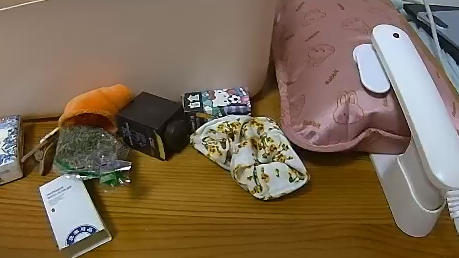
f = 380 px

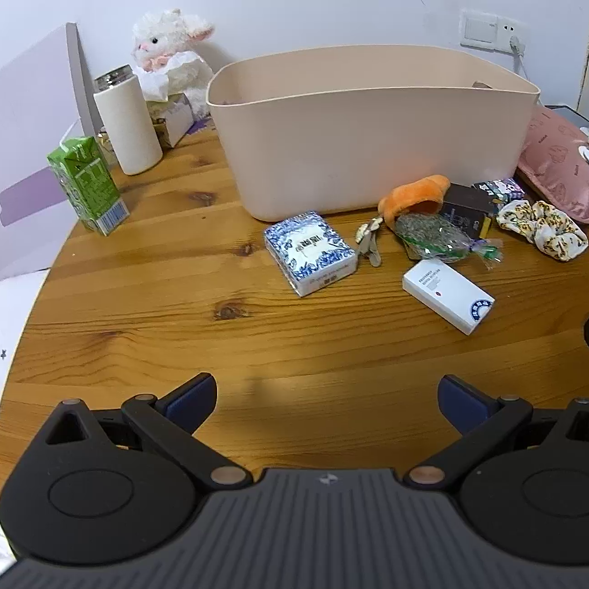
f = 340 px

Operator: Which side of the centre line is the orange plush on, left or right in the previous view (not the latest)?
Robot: Left.
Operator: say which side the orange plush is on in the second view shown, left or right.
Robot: Right.
